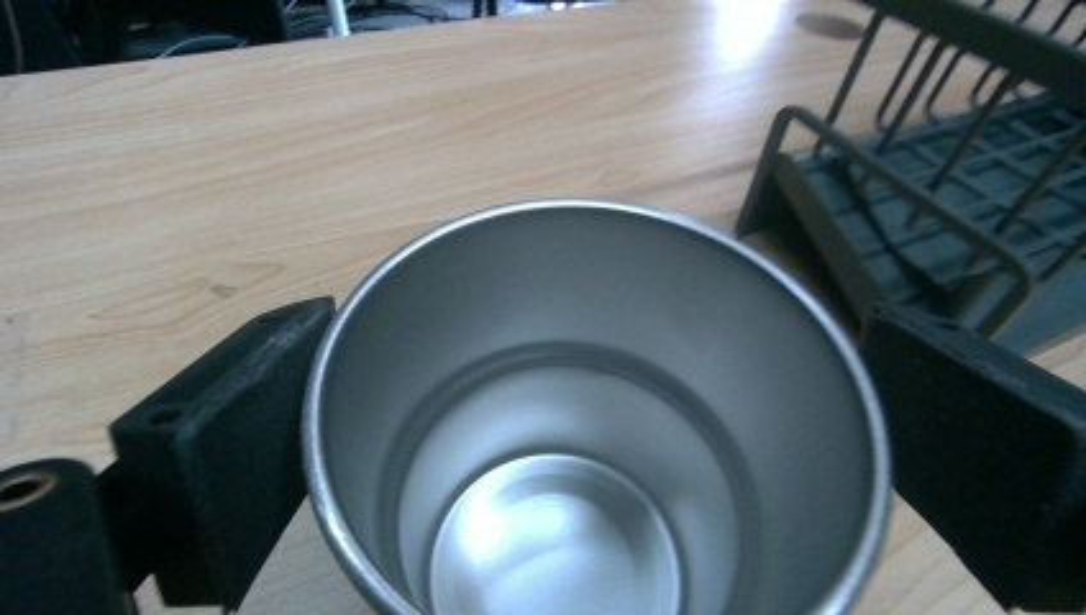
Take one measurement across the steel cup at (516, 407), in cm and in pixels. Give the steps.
Actual size ≈ 7.0 cm
Edges: (306, 407), (877, 407)
Size in pixels = 877 - 306 = 571 px
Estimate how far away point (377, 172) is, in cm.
24.7
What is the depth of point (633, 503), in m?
0.13
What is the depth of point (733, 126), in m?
0.29
